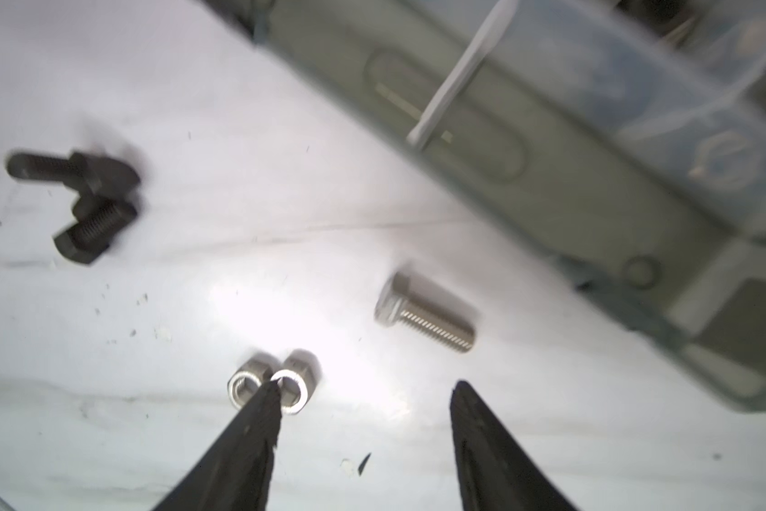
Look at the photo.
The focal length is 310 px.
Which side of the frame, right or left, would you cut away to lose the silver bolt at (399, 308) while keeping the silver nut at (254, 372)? right
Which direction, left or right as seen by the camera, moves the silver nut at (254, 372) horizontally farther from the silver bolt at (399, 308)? left
